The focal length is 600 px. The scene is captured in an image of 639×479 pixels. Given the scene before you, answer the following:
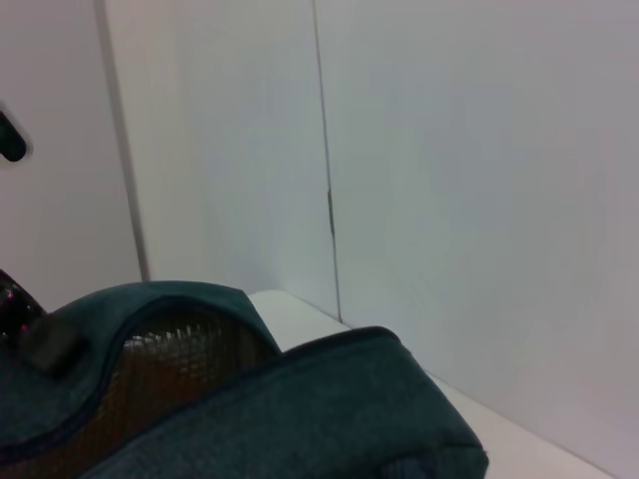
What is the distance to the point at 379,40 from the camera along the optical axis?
458 millimetres

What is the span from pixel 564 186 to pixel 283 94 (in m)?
0.33

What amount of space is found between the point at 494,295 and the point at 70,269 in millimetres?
1123

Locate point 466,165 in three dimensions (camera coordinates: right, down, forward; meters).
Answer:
(0.097, -0.053, 0.416)

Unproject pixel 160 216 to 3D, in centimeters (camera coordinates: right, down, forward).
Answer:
(-29.9, -4.8, 109.5)

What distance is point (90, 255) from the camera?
133.5 cm

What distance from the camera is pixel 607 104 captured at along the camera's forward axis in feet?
1.06

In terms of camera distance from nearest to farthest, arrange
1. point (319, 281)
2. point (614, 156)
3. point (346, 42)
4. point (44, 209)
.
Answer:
point (614, 156)
point (346, 42)
point (319, 281)
point (44, 209)

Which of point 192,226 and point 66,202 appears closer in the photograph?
point 192,226

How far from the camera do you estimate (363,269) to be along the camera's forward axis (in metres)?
0.56

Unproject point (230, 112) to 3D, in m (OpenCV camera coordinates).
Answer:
(-0.115, -0.157, 0.727)

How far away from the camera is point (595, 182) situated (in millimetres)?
342

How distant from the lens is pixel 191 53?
2.605 feet

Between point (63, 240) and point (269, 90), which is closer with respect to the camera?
point (269, 90)

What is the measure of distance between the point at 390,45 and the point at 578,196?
18.1 centimetres

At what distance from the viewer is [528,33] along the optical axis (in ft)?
1.15

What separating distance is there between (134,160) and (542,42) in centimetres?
95.4

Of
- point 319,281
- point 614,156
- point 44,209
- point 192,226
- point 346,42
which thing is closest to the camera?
point 614,156

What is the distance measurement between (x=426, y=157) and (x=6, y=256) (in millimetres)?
1110

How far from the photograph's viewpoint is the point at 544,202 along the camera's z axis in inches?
14.72

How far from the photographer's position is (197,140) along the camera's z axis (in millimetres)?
854

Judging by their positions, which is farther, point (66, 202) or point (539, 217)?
point (66, 202)

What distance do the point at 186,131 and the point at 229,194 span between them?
0.16 metres
